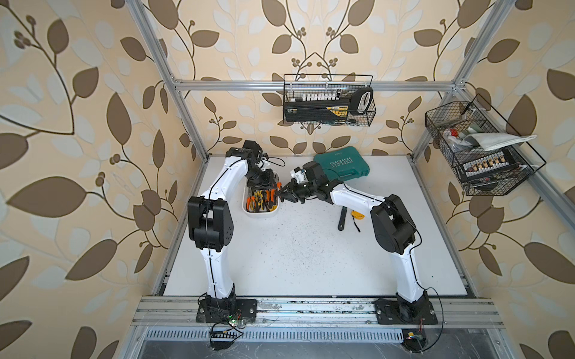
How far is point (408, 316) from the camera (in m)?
0.66
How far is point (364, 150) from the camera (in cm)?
122.7
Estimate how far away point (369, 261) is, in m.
0.88
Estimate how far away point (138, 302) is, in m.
0.78
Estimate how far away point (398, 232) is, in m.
0.56
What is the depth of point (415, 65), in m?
0.88
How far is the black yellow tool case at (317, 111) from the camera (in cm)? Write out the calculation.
Real span ≈ 8.5 cm
Endpoints: (317, 100), (317, 122)
Apparent span = 122 - 100 = 22 px
Focal length ≈ 220 px
Distance = focal length · real span / apparent span = 220 · 8.5 / 22 = 85.0 cm
